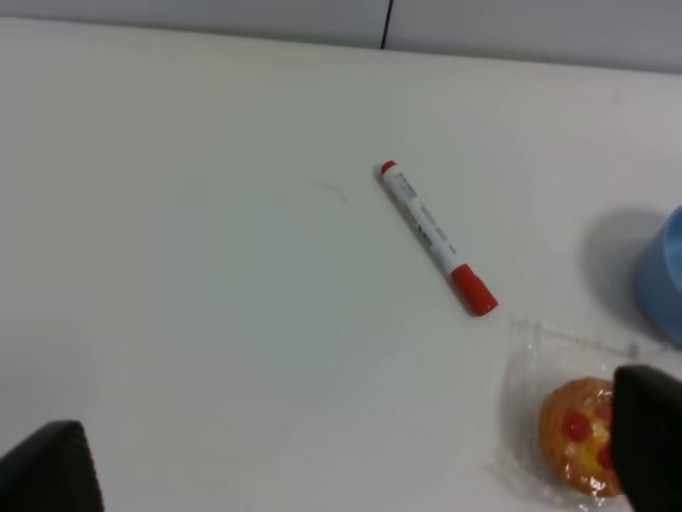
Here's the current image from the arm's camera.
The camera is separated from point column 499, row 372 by 45 cm.
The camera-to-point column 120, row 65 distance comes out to 54 cm.
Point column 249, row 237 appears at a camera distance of 47 cm.
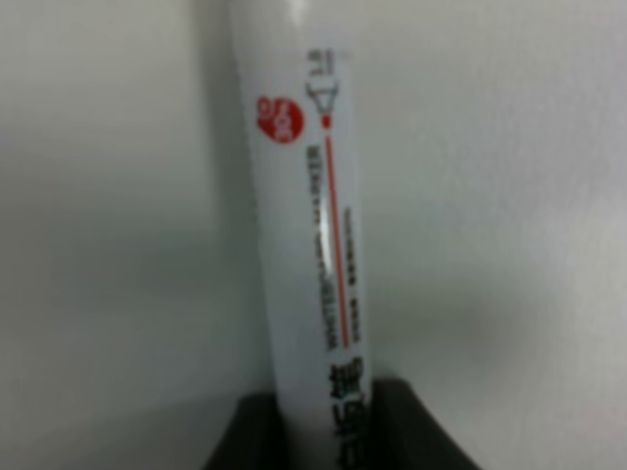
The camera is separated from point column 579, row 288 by 11 cm.
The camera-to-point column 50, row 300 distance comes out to 11 cm.
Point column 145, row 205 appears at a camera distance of 11 cm.
